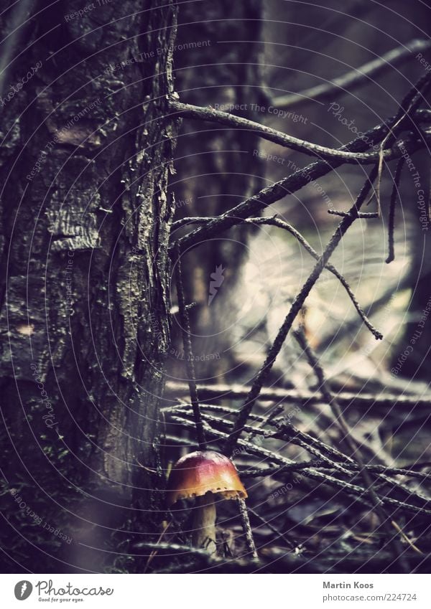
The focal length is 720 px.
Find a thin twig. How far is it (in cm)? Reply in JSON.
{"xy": [293, 314], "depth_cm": 52.7}
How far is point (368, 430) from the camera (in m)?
0.685
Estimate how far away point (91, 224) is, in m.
0.501
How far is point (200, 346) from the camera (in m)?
0.727
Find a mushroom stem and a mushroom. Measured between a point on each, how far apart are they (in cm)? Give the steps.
Mushroom stem: at (205, 523), depth ≈ 52.6 cm
Mushroom: at (205, 489), depth ≈ 50.3 cm
Offset in the image plane ≈ 3.1 cm
Depth offset = 52.6 − 50.3 = 2.3 cm
Straight-line distance = √(offset in the image plane² + depth offset²) = √(3.1² + 2.3²) = 3.9 cm
